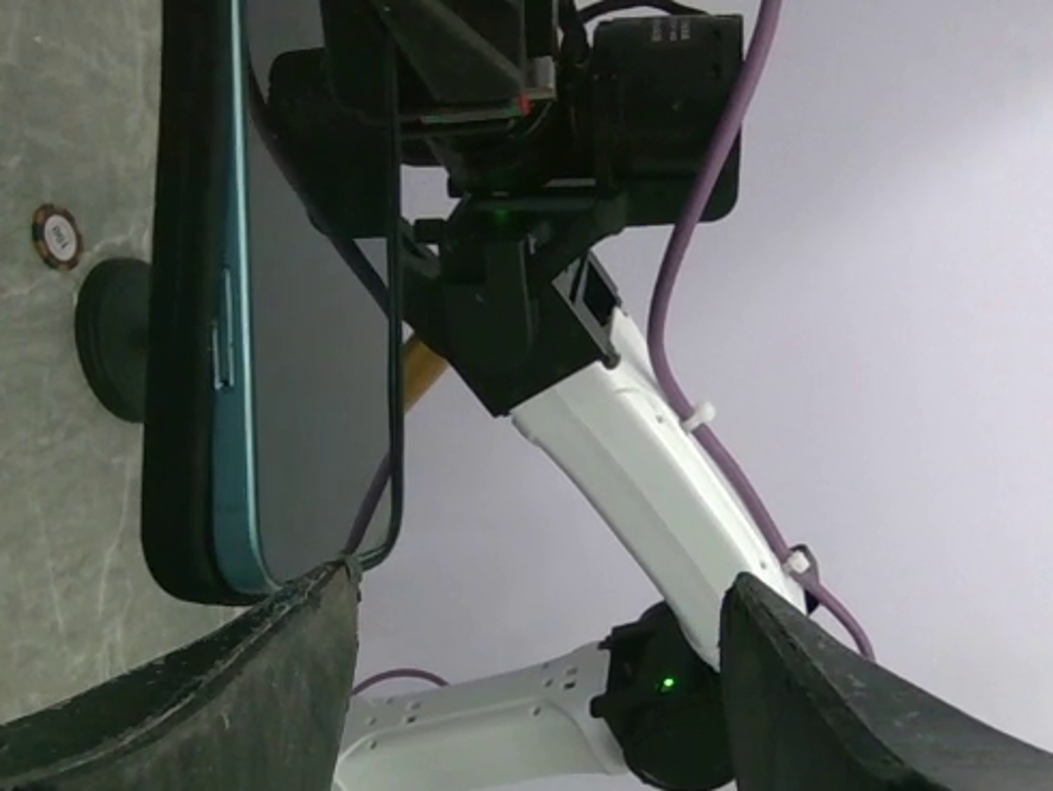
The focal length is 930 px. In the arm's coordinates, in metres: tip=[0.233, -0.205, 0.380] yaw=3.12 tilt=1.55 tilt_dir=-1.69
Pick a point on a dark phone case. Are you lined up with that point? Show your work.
Dark phone case: pixel (200, 54)
Spot straight below the gripper: (204, 601)
Offset right in the picture ≈ -0.053 m
Offset up in the picture ≈ 0.075 m
Picture right, in the arm's axes = (cos(yaw), sin(yaw)) = (cos(3.12), sin(3.12)) = (-1.000, 0.022)
Picture up, in the arm's axes = (-sin(yaw), cos(yaw)) = (-0.022, -1.000)
Move = offset right × picture right + offset up × picture up = -0.053 × (-1.000, 0.022) + 0.075 × (-0.022, -1.000) = (0.051, -0.076) m
Goal = tip + move = (0.233, -0.205) + (0.051, -0.076) = (0.284, -0.281) m
Length of the move = √(0.051² + (-0.076)²) = 0.092 m
Lined up (within 0.02 m)? 0.092 ≥ 0.02, so no
